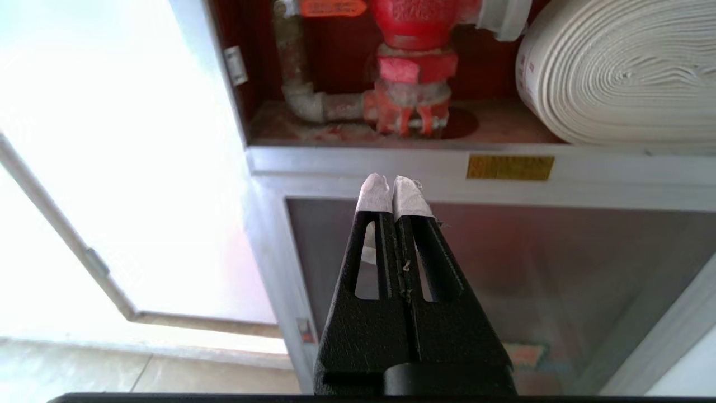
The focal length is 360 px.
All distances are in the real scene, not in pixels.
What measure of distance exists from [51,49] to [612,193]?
35.48 inches

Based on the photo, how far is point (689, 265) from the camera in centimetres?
47.7

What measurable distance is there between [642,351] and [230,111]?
751 millimetres

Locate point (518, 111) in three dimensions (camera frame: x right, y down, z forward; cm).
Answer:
(21.4, -12.4, 49.3)

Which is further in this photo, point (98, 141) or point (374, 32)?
point (98, 141)

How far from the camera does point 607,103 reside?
393mm

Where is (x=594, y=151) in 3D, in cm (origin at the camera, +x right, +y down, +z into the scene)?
(25.4, -5.6, 39.3)

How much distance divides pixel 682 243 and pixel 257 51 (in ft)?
2.071

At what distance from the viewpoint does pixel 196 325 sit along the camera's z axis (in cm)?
116.0

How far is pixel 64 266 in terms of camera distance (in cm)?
99.9

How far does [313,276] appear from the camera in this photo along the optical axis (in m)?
0.594

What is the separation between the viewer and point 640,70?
0.368 m

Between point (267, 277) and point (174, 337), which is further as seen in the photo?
point (174, 337)

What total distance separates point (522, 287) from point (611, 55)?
334 millimetres

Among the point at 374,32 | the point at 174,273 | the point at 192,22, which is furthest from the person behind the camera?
the point at 174,273

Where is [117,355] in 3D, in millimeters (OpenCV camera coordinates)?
(-873, 548, 1279)

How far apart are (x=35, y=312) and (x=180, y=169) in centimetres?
94.7

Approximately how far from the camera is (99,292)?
106.9 cm

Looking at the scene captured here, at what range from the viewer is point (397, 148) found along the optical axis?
423 millimetres

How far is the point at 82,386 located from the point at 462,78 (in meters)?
1.535

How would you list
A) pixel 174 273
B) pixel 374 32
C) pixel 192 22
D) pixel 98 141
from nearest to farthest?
pixel 192 22
pixel 374 32
pixel 98 141
pixel 174 273

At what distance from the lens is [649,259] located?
1.570 feet

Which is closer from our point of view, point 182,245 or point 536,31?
point 536,31
